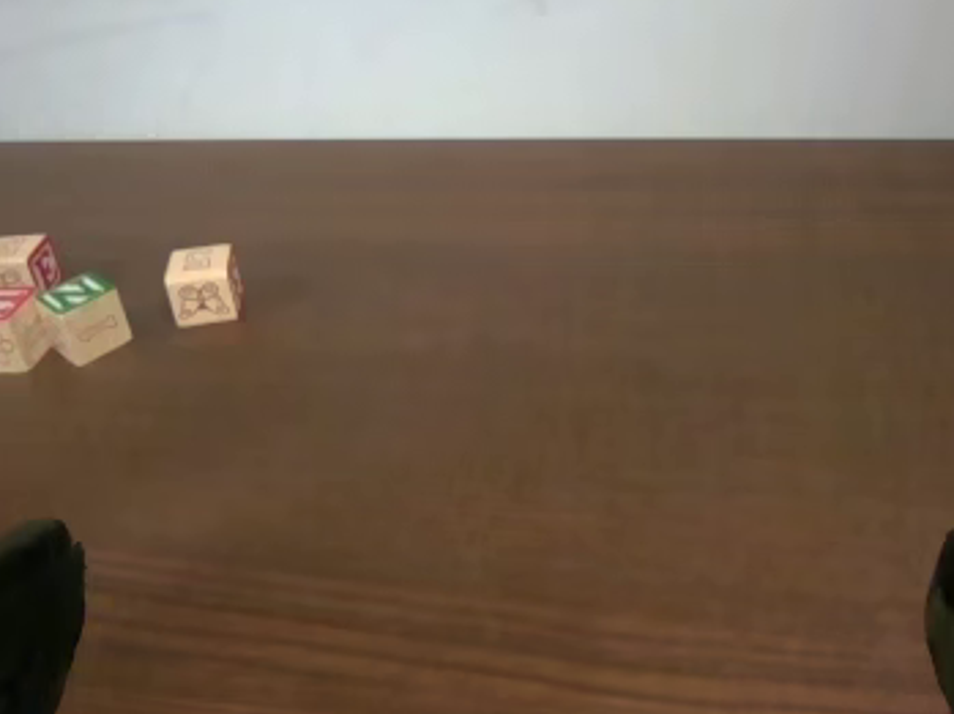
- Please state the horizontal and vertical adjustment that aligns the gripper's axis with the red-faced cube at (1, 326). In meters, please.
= left: 0.234 / down: 0.134
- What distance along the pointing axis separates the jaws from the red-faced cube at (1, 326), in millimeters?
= 284
